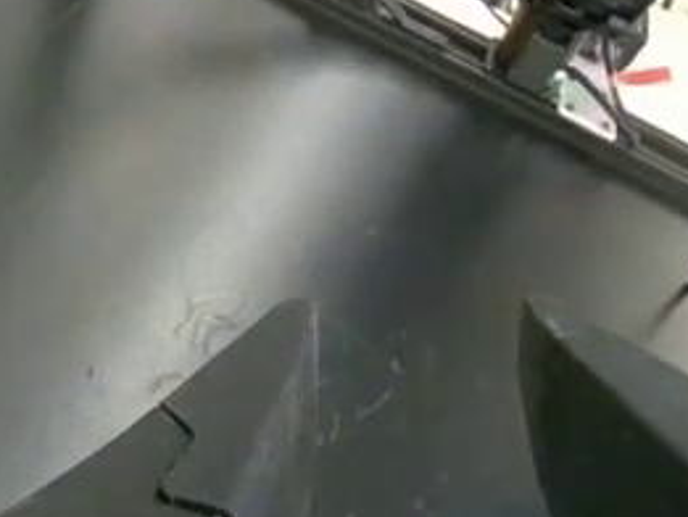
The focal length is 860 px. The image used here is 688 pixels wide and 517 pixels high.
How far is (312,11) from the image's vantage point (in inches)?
26.44

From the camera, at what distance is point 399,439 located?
0.40m

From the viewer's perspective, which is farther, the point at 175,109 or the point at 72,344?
the point at 175,109

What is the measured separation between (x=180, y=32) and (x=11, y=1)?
0.351ft

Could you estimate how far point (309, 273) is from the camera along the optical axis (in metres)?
0.45

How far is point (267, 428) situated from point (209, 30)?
1.811 feet

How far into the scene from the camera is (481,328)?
475 mm

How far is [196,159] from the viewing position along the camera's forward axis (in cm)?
48.4

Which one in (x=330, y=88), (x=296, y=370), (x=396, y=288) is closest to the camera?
(x=296, y=370)

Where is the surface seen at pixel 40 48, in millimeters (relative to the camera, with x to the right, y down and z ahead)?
(-177, -123, 501)

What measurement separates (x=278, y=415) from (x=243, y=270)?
1.193 ft

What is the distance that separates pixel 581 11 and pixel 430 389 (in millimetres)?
337

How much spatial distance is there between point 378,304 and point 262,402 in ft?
1.25

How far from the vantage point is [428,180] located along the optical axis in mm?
560

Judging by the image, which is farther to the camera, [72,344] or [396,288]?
[396,288]

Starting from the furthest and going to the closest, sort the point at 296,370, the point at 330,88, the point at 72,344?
the point at 330,88 → the point at 72,344 → the point at 296,370

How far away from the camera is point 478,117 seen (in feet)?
2.12

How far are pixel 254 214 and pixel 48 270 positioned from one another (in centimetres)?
12.0

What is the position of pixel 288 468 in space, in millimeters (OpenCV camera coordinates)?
(-5, 19, 82)

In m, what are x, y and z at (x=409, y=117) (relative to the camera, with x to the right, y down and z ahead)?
(0.047, -0.100, 0.608)

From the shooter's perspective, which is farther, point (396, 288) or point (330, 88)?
point (330, 88)

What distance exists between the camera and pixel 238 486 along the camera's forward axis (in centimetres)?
6.4

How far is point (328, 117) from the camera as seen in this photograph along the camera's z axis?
1.861 ft
